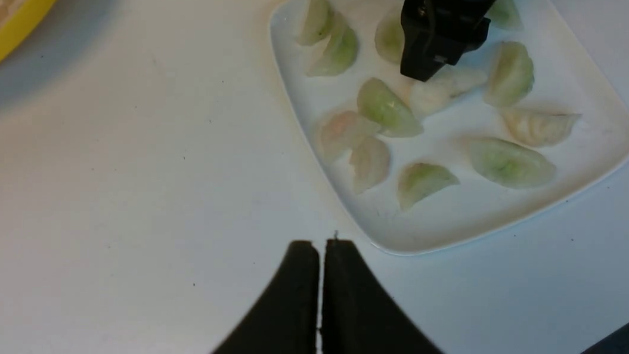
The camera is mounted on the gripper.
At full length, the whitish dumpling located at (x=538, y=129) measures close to 0.05 m.
